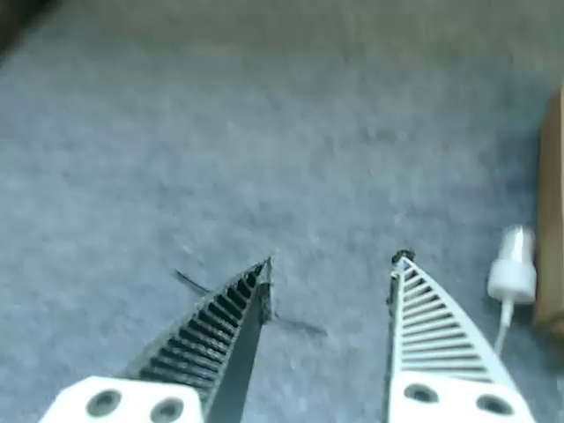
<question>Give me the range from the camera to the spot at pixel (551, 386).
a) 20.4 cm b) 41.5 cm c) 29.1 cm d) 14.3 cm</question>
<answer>a</answer>
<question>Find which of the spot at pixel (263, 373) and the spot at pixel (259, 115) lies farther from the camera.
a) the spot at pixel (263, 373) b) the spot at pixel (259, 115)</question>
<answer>b</answer>
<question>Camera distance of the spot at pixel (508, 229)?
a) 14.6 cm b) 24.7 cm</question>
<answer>b</answer>
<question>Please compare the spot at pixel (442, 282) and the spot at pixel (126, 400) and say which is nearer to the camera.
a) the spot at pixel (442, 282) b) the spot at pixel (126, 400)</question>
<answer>b</answer>
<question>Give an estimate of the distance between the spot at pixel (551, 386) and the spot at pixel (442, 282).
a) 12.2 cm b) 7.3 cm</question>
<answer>b</answer>
